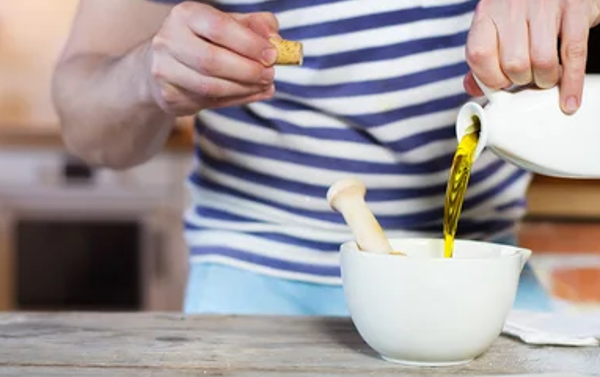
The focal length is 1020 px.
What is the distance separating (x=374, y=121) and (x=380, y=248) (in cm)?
40

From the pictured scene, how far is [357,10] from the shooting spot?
48.6 inches

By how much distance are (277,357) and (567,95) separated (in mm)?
329

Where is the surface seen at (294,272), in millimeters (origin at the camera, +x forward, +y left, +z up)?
(1244, 7, -102)

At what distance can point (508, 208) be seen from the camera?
1327 mm

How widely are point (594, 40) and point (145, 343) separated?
346 centimetres

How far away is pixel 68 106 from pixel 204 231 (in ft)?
0.78

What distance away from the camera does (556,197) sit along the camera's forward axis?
2035mm

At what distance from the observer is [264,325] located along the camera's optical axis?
0.97 metres

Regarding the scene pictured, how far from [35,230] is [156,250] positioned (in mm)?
439

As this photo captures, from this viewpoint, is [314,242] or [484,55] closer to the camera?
[484,55]

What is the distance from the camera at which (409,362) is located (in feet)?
2.64

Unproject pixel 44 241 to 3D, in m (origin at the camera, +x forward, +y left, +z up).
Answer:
(3.55, 0.88, -0.18)

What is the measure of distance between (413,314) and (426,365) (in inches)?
1.9

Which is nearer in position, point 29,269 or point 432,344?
point 432,344

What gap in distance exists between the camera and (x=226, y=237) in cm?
128

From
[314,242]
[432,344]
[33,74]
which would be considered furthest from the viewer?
[33,74]

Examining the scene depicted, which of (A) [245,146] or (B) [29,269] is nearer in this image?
(A) [245,146]

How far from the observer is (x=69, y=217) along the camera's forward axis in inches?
139

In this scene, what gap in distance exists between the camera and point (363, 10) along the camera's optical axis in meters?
1.23

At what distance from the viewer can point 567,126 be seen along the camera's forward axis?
880 mm

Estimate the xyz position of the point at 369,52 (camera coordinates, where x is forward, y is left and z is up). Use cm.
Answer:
(123, -8, 16)

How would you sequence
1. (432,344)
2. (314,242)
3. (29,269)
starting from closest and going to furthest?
(432,344) < (314,242) < (29,269)
